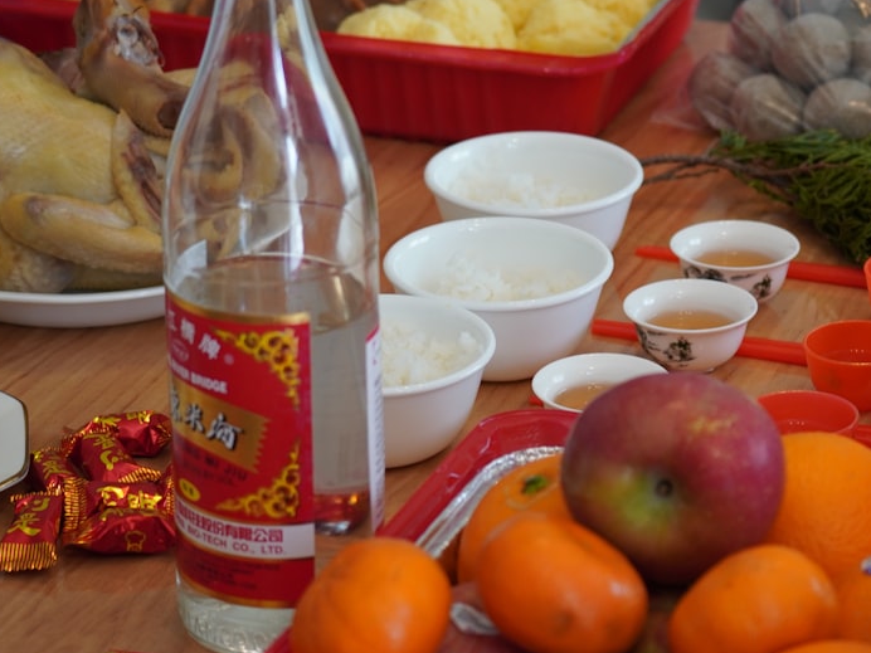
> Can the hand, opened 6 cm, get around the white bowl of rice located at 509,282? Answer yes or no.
no
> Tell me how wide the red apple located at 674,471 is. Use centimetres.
7.7
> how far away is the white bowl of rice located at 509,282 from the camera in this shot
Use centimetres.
122.4
